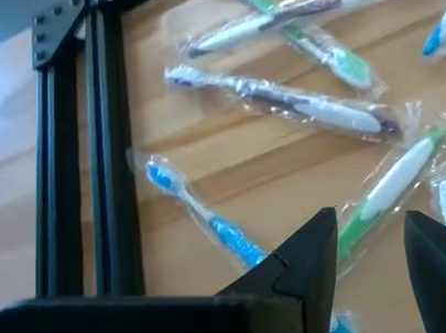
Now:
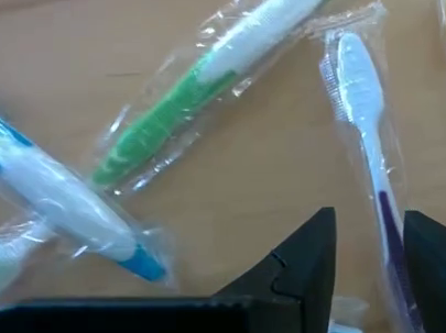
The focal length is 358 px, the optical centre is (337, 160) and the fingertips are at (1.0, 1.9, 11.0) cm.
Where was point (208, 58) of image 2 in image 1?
[365, 205]
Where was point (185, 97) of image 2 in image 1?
[354, 230]
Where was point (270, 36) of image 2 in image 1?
[398, 187]
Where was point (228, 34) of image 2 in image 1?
[375, 188]
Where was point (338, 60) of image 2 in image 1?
[440, 199]
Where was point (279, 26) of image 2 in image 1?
[403, 180]
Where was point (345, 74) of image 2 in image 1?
[445, 207]
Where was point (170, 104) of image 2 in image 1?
[345, 235]
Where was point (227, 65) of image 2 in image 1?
[376, 208]
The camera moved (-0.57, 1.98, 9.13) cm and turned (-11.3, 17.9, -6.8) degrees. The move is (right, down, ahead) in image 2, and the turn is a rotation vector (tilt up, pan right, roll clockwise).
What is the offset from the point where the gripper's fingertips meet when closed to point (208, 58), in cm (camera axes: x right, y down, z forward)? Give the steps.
In image 1: (365, 205)
Lens distortion: small
Corrected for the turn = (365, 205) rotated by (11.3, -17.9, 6.8) degrees = (250, 130)
Parallax in y = 130 - 58 = 72 px
Pixels from centre = 130 - 160 = -30 px
Depth = (focal length * move down - pixels from centre * move ahead) / parallax = (358 * 1.98 - (-30) * 9.13) / 72 = (708.84 - (-273.9)) / 72 = 982.74 / 72 = 13.6 cm
Right of the camera = (x - centre x) * depth / focal length = (208 - 337) * 13.6 / 358 = -4.9 cm
Down from the camera = (y - centre y) * depth / focal length = (58 - 160) * 13.6 / 358 = -3.9 cm
Offset = (right, down, depth) - fingertips = (-4.9, -3.9, 13.6) - (1.0, 1.9, 11.0) = (-5.9, -5.8, 2.6) cm
Would the fingertips close on that exact spot? no
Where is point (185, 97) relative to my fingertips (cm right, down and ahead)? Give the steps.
In image 1: (354, 230)
Lens distortion: small
Corrected for the turn = (354, 230) rotated by (11.3, -17.9, 6.8) degrees = (236, 154)
Parallax in y = 154 - 97 = 57 px
Pixels from centre = 154 - 160 = -6 px
Depth = (focal length * move down - pixels from centre * move ahead) / parallax = (358 * 1.98 - (-6) * 9.13) / 57 = (708.84 - (-54.78)) / 57 = 763.62 / 57 = 13.4 cm
Right of the camera = (x - centre x) * depth / focal length = (185 - 337) * 13.4 / 358 = -5.7 cm
Down from the camera = (y - centre y) * depth / focal length = (97 - 160) * 13.4 / 358 = -2.4 cm
Offset = (right, down, depth) - fingertips = (-5.7, -2.4, 13.4) - (1.0, 1.9, 11.0) = (-6.7, -4.3, 2.4) cm
Would the fingertips close on that exact spot? no
